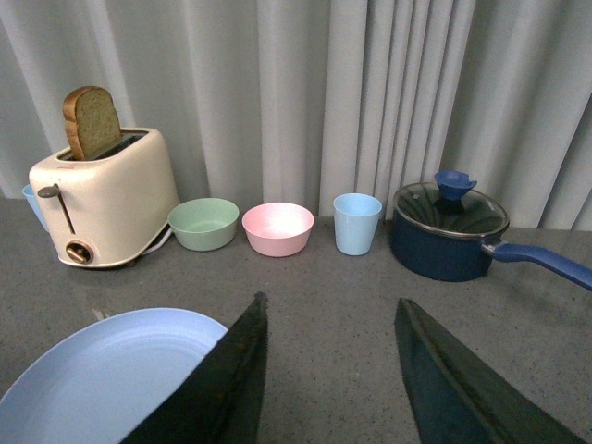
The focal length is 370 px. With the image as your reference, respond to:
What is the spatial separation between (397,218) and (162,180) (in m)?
0.40

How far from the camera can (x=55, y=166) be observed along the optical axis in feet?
1.63

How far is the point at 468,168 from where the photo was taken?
2.137ft

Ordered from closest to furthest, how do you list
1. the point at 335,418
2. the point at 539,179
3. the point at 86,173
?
the point at 335,418 → the point at 86,173 → the point at 539,179

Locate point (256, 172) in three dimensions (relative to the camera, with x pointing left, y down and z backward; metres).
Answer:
(0.075, -0.103, -0.704)

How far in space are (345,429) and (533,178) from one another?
54.1 cm

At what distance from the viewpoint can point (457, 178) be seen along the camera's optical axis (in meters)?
0.54

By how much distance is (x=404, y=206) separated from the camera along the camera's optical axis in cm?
55.9

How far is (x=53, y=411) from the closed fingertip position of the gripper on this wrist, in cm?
37.4

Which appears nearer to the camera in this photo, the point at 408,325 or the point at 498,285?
the point at 408,325

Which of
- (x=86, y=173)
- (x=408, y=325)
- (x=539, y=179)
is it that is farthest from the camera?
(x=539, y=179)

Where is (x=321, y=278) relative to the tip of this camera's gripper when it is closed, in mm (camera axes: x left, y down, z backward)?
(-30, 56, -449)

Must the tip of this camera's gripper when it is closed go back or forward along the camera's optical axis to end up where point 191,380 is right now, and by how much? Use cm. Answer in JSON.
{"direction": "back", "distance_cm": 3.3}

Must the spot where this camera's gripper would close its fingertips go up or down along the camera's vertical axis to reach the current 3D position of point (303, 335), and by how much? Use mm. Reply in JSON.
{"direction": "down", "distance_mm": 110}

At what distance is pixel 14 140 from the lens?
72.2 centimetres

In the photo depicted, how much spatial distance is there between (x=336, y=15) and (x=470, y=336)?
0.47 metres

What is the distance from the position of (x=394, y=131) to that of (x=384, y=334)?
340 mm

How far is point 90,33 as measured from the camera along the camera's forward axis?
607mm

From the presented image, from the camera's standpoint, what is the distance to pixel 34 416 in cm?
33.5

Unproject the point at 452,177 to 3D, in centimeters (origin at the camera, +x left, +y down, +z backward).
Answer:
(-23.4, -7.4, -54.9)

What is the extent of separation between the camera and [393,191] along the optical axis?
673 millimetres

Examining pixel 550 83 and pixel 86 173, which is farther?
pixel 550 83

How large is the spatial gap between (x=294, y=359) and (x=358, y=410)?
0.296 ft

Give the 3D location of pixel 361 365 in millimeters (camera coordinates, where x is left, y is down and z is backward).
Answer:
(-72, 155, -408)

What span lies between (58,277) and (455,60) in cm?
67.7

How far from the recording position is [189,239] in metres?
0.59

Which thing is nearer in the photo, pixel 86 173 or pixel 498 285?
pixel 86 173
